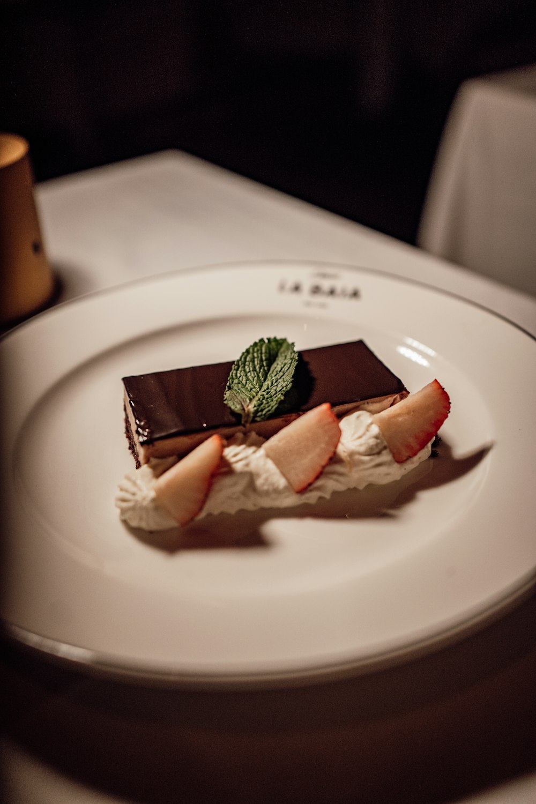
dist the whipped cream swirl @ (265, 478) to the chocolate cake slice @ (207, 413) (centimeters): 4.1
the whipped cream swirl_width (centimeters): 2.7
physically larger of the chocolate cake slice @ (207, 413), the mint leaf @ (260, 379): chocolate cake slice
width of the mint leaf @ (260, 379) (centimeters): 2.4
